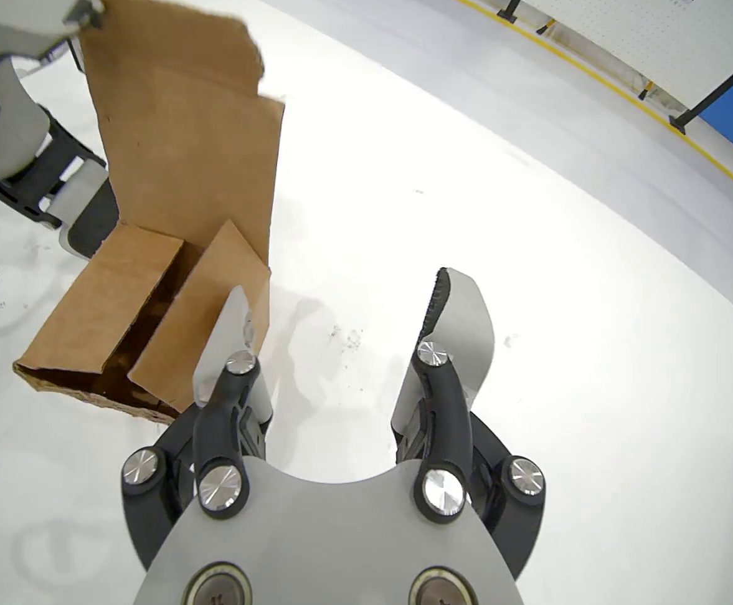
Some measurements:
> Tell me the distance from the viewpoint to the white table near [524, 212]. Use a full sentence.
The estimated depth of the white table near [524, 212] from the camera is 0.323 m.
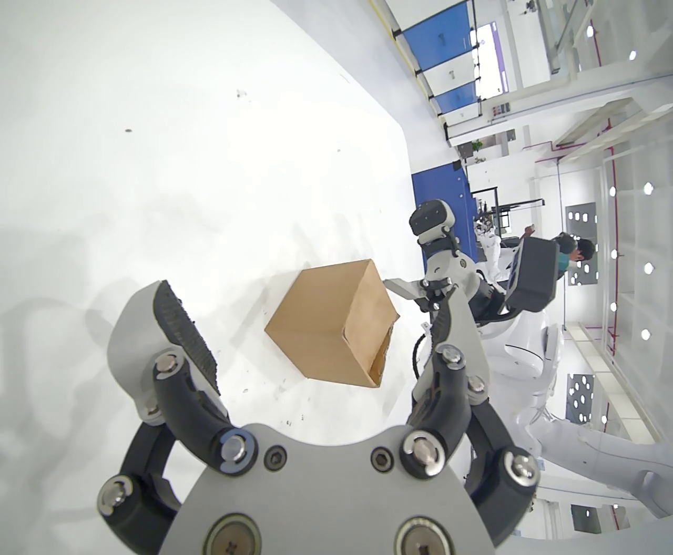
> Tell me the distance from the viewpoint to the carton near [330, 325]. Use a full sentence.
The estimated depth of the carton near [330, 325] from the camera is 0.187 m.
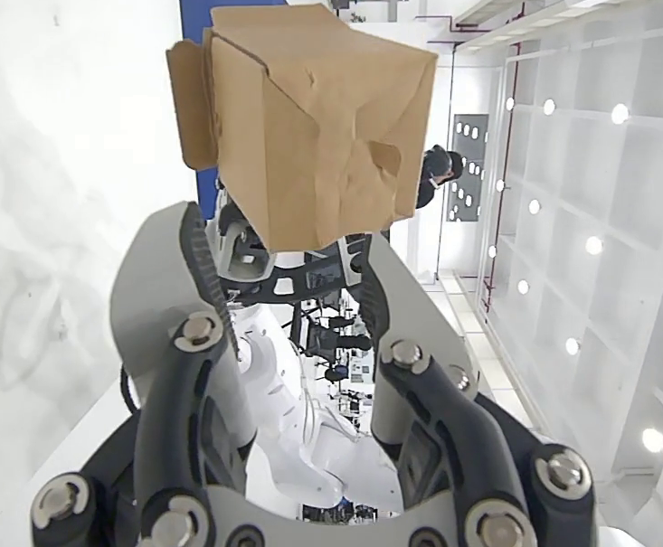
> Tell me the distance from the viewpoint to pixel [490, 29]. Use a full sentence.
The estimated depth of pixel [490, 29] from the camera is 6.698 m.
